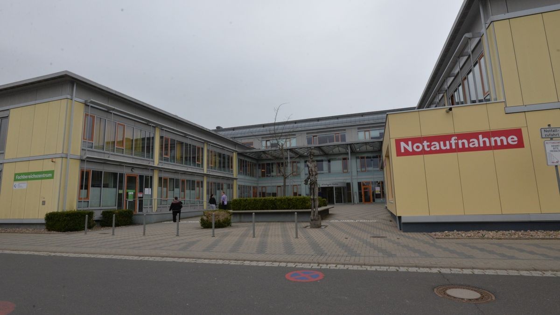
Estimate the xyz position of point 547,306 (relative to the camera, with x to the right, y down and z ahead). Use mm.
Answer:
(3540, 1979, 4129)

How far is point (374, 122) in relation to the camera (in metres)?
38.2

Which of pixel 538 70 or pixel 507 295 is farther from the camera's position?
pixel 538 70

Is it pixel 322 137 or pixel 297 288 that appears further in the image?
pixel 322 137

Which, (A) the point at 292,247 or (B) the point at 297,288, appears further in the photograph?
(A) the point at 292,247

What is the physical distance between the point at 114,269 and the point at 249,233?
642 centimetres

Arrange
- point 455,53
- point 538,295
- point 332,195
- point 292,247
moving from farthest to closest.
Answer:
1. point 332,195
2. point 455,53
3. point 292,247
4. point 538,295

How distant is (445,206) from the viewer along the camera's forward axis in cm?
1099

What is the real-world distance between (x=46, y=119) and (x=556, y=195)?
23265mm

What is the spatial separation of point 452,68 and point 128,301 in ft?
59.2

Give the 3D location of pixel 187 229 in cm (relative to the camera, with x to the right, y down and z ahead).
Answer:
(-449, 349, 1512)

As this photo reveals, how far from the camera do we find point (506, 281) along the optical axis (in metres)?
5.34

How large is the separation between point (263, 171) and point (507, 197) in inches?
1300

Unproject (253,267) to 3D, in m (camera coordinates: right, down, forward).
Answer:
(-0.59, 2.42, 6.86)

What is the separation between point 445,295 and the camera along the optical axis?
15.4 feet

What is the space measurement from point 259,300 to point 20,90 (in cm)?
2128

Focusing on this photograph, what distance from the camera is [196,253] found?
861 cm

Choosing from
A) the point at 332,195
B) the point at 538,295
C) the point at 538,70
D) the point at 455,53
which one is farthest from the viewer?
the point at 332,195

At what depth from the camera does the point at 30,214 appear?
1667cm

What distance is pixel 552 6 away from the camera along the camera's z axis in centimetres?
1123

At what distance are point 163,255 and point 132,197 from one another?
1365 centimetres

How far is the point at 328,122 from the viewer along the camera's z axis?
41.3 meters

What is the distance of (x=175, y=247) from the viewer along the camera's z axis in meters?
9.69
